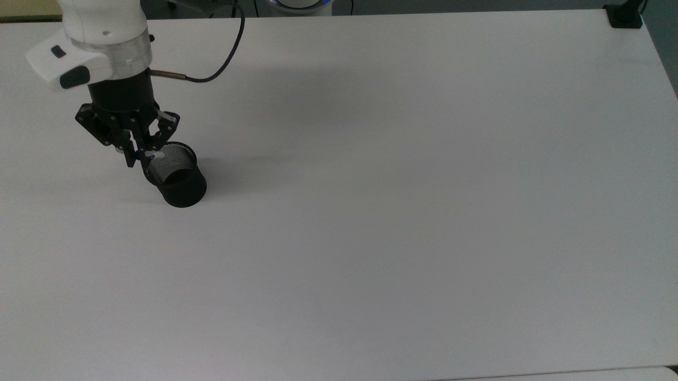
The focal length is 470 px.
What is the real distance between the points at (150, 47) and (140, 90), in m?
0.055
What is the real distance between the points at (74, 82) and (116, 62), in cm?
4.9
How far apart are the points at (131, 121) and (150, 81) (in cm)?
6.3
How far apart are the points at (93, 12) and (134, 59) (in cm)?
6.7
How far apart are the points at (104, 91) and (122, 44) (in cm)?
7.5
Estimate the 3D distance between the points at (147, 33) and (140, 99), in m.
0.084
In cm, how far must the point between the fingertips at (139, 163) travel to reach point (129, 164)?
1.6
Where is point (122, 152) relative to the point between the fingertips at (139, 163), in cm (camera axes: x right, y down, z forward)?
-1.2, -1.5, -2.8
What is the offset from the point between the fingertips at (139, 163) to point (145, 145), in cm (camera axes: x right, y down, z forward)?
2.8, -2.3, -4.4
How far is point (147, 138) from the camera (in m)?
0.672
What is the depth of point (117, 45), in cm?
51.4
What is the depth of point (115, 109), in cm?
58.1
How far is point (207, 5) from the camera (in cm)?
54.7
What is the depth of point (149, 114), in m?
0.619
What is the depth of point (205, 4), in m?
0.546
